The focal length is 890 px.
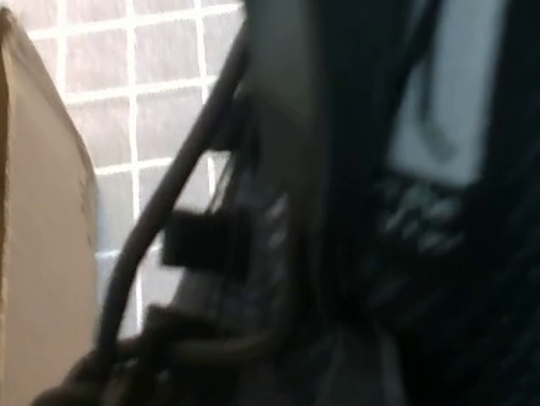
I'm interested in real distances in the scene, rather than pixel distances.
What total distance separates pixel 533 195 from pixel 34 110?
0.919 ft

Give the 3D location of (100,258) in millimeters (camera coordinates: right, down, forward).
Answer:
(-82, 27, 430)

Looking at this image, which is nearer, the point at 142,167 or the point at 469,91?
the point at 469,91

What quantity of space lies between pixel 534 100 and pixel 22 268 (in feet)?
0.789

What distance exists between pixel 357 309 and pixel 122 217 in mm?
341

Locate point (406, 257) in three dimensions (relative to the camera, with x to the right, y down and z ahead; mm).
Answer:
(16, 6, 106)

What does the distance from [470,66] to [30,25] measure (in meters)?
0.450

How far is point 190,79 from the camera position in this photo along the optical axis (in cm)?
47.7

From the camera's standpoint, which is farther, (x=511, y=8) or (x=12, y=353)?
(x=12, y=353)

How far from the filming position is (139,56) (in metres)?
0.488

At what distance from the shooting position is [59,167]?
14.91 inches

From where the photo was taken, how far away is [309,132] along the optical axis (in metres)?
0.101

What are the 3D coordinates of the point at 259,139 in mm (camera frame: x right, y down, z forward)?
(-1, -9, 128)

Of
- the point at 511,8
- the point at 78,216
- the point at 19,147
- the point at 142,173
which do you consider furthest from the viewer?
the point at 142,173

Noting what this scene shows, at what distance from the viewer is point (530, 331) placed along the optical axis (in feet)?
0.362

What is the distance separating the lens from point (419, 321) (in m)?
0.109

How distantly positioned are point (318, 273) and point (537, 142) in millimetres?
30

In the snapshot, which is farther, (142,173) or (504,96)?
(142,173)

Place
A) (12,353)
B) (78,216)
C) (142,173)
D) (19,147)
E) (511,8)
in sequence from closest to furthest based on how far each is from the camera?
(511,8) → (12,353) → (19,147) → (78,216) → (142,173)

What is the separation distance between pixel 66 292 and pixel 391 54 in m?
0.291

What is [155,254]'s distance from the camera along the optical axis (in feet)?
1.401

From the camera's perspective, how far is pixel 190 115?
466mm

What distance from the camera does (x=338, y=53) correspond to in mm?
91
